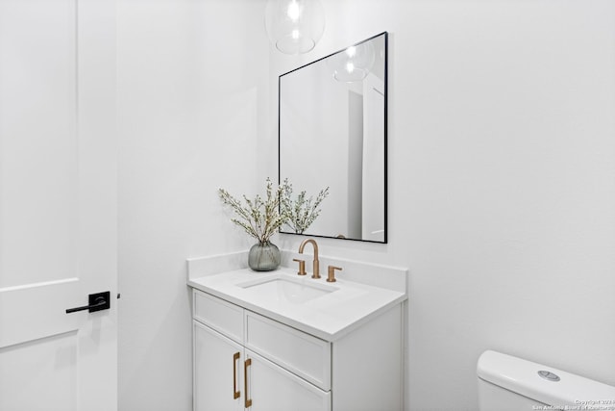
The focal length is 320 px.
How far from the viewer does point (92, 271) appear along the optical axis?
3.72ft

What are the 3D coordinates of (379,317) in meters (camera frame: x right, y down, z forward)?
(0.28, 0.43, 1.24)

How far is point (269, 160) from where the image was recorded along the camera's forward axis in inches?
77.9

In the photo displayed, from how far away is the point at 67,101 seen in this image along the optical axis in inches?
42.8

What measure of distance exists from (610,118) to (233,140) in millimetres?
1574

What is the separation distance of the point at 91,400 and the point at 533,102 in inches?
72.5

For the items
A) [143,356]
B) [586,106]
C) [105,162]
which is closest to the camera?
[586,106]

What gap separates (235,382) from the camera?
1346mm

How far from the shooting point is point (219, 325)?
1457 mm

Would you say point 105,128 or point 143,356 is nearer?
point 105,128

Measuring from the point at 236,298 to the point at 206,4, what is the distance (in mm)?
1510

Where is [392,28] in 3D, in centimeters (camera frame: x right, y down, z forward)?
(38, -79, 143)

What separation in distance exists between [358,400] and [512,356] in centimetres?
55

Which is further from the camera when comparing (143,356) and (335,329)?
(143,356)

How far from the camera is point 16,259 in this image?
1006mm

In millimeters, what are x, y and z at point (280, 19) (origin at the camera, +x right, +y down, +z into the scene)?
(-115, -779, 1343)

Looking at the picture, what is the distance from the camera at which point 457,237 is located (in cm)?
125

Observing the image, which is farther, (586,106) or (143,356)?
(143,356)

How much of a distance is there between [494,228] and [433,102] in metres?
0.55

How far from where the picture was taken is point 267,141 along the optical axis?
1977 mm

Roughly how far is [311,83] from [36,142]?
123 cm

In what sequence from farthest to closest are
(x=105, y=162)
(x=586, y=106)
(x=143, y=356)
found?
(x=143, y=356), (x=105, y=162), (x=586, y=106)

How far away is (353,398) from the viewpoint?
1.09 m
